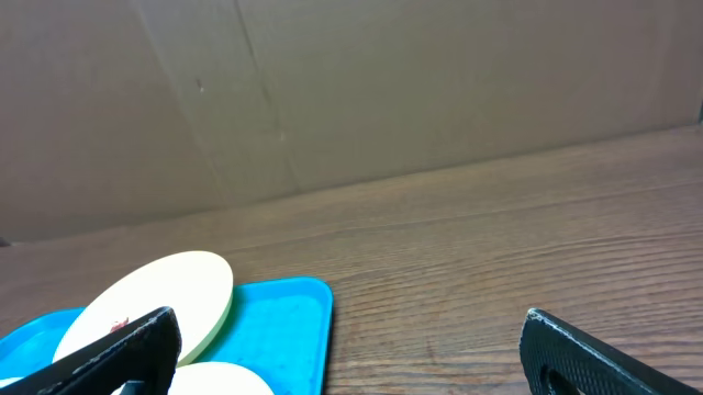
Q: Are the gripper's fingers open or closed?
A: The gripper is open, with a wide gap between its two fingers.
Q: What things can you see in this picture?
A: White dishes, a blue tray, a wooden surface, a plain wall or panel, and black gripper fingers.
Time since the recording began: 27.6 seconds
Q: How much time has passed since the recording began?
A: 27.6 seconds have passed since the recording began.
Q: How far to the side of the end effector does the tray at pixel (292,318) lie (millimeters)?
A: left 58 millimeters
Q: What's the along-axis gap between the gripper tips and the tray at pixel (292,318) (millimeters)?
A: 206 millimeters
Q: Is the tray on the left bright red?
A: No, it's blue.
